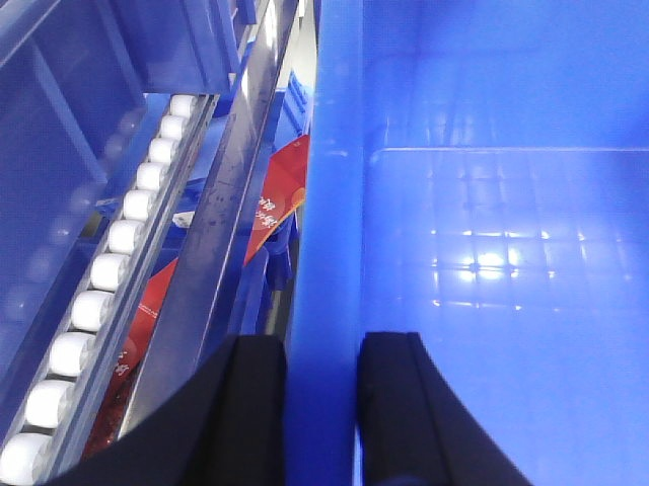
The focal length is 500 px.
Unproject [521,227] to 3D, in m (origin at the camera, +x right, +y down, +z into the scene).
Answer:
(0.121, 0.003, 0.291)

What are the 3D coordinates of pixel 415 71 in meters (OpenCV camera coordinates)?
(0.059, -0.086, 0.286)

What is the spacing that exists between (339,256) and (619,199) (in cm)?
26.2

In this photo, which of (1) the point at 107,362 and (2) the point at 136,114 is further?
(2) the point at 136,114

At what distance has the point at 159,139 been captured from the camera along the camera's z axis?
488 mm

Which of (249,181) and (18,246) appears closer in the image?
(18,246)

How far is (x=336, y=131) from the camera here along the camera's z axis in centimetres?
16.0

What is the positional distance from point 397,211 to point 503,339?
0.335 feet

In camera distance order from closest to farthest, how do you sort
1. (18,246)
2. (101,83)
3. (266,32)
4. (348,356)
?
(348,356) < (18,246) < (101,83) < (266,32)

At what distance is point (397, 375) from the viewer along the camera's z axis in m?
0.093

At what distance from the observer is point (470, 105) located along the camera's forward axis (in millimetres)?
298

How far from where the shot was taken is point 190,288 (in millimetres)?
372

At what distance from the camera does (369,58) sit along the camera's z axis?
0.941 feet

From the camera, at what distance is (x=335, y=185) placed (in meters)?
0.146

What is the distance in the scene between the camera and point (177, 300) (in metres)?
0.364

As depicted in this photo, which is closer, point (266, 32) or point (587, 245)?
point (587, 245)

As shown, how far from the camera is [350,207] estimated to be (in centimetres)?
14.2

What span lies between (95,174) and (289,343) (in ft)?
1.140

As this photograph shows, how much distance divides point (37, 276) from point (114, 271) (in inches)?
2.16

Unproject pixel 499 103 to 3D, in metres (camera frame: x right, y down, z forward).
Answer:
(0.111, -0.070, 0.297)

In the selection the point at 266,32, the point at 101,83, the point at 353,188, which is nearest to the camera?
the point at 353,188

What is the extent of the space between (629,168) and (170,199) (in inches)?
14.53

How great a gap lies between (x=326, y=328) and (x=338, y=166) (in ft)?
0.184
